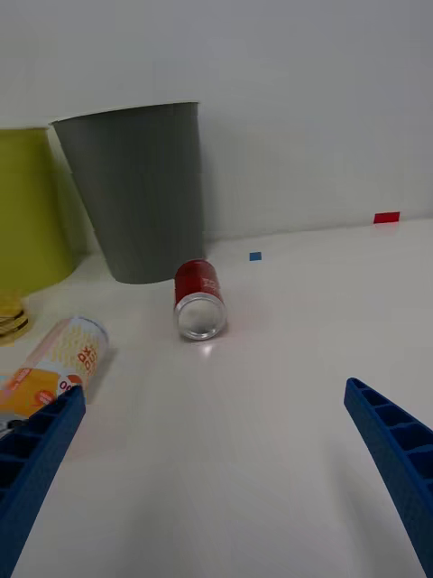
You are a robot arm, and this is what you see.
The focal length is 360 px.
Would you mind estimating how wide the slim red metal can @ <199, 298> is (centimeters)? About 4.7cm
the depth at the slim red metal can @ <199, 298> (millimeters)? About 340mm
